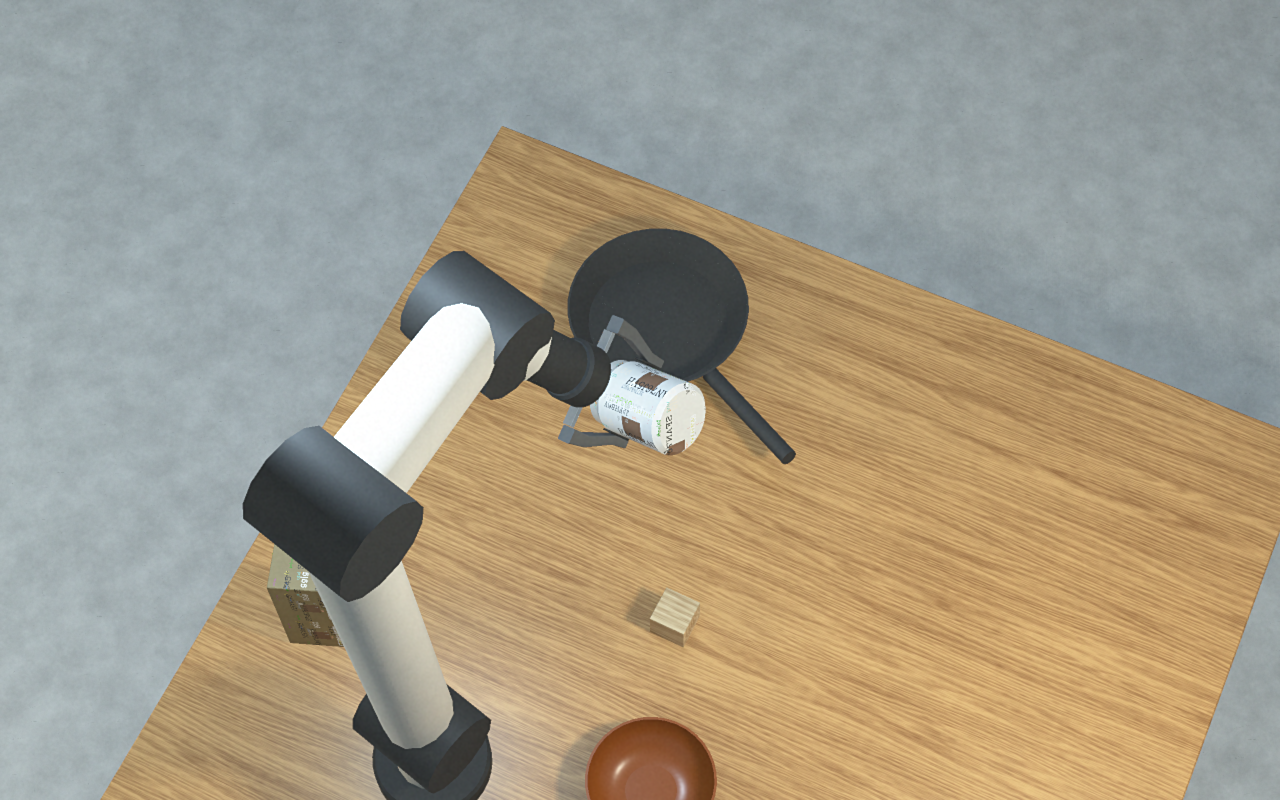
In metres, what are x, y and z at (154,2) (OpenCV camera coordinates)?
(-0.908, -0.743, 4.030)

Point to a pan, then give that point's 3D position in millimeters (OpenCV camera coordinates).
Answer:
(671, 310), at (42, -120, 2885)

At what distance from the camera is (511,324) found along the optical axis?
84.94 inches

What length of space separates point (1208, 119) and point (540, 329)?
81.70 inches

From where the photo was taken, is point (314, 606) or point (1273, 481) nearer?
point (314, 606)

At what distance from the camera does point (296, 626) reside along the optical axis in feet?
8.603

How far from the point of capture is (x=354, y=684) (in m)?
2.651

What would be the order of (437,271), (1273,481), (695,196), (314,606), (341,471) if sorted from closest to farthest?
(341,471) < (437,271) < (314,606) < (1273,481) < (695,196)

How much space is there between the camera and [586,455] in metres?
2.792

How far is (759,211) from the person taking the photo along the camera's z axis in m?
3.807

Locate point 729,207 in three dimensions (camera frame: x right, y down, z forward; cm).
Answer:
(15.8, -34.1, 381.2)

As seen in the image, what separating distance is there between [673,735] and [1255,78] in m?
1.984

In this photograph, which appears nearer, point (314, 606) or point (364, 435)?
point (364, 435)

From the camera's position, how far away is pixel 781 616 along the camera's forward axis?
2688 mm

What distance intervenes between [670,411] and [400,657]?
0.434 meters

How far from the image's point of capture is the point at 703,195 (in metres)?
3.824

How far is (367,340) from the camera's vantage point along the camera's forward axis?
145.47 inches

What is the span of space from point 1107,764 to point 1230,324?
131.6 centimetres
